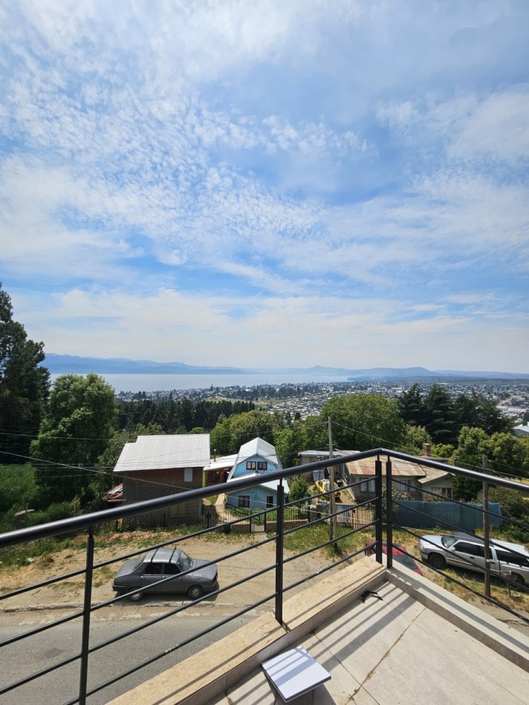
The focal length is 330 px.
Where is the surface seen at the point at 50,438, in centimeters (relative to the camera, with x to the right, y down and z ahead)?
(-1457, 588, 2227)

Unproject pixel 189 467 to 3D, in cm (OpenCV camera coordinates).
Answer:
(-401, 616, 1759)

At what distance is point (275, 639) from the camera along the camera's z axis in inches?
66.1

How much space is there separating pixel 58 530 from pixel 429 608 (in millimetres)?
2181

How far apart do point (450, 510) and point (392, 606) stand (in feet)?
54.1

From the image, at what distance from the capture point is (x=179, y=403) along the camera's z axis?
216 feet

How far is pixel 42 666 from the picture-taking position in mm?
5934

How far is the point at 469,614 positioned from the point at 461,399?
52.8 meters

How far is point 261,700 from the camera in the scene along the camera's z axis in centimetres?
141

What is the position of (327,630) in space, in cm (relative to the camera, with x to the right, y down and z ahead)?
(35, 157, 185)

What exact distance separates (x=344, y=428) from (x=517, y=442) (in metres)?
13.4

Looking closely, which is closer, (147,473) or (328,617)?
(328,617)

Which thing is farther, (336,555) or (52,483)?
(52,483)

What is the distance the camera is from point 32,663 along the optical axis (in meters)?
5.83

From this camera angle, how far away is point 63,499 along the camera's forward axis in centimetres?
2130

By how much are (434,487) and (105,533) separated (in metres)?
20.2

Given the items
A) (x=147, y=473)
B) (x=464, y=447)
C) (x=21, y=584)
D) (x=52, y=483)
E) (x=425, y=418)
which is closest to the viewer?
(x=21, y=584)

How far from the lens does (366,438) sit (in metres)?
31.2

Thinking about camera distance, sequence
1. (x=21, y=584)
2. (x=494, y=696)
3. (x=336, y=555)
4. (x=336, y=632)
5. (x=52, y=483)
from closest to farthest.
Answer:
(x=494, y=696) < (x=336, y=632) < (x=21, y=584) < (x=336, y=555) < (x=52, y=483)

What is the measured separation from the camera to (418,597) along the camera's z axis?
6.93 feet

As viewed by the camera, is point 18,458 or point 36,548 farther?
point 18,458

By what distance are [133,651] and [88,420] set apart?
20009 millimetres

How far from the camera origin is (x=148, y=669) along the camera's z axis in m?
6.12
